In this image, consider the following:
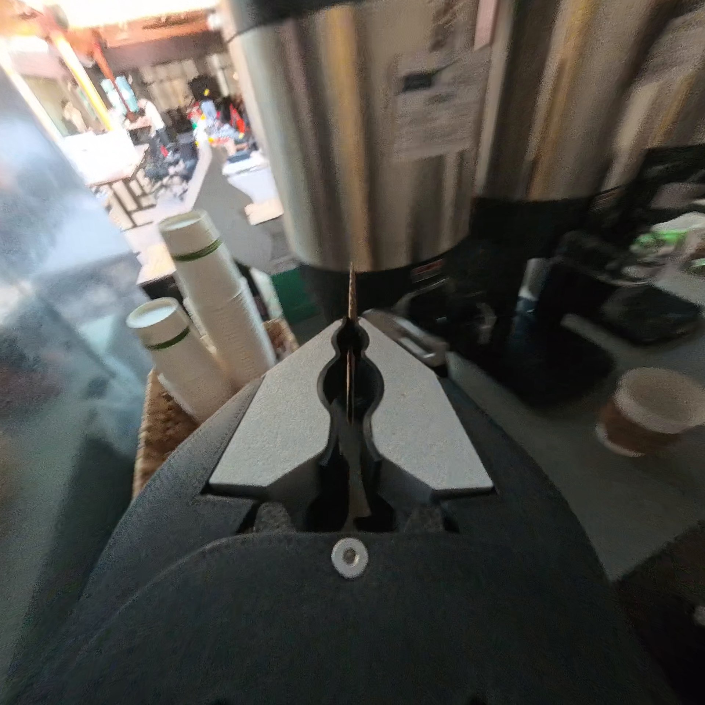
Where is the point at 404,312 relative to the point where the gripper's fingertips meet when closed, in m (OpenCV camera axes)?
(0.059, -0.030, 0.187)

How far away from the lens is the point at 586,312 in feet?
2.056

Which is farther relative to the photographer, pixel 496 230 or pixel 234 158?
pixel 234 158

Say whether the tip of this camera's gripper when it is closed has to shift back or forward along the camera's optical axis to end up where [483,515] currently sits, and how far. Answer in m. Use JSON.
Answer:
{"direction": "back", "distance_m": 0.093}

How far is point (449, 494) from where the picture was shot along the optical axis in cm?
6.3

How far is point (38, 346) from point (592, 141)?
35.00 inches

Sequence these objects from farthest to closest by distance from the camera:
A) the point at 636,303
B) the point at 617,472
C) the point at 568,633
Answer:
1. the point at 636,303
2. the point at 617,472
3. the point at 568,633

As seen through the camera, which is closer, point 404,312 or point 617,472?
point 404,312

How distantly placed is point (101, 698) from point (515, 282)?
531 mm

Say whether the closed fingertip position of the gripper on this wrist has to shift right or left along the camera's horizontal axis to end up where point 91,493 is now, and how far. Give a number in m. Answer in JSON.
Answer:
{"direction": "left", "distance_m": 0.467}

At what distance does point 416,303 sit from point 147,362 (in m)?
0.947

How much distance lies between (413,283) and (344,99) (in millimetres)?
170

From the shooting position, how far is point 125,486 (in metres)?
0.588

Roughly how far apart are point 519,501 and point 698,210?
0.679 meters

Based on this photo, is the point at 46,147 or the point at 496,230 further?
the point at 46,147

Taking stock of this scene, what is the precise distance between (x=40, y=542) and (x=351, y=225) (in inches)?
25.73

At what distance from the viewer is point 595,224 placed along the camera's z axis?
0.372 metres

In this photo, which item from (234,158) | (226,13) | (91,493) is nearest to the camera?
(226,13)

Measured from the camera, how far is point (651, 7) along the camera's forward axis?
251mm

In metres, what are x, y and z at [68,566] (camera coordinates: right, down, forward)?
(-0.424, 0.320, 0.441)

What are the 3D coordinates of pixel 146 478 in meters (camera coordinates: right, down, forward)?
(-0.284, 0.174, 0.408)

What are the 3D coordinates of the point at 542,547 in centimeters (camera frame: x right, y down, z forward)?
(3.5, 3.6, 5.4)

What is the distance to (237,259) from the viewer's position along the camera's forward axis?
612 mm

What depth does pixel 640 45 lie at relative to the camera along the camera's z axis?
10.55 inches

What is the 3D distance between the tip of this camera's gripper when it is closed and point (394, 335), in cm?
18.7

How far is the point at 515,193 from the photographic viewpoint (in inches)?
14.82

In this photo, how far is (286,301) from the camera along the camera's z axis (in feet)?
2.380
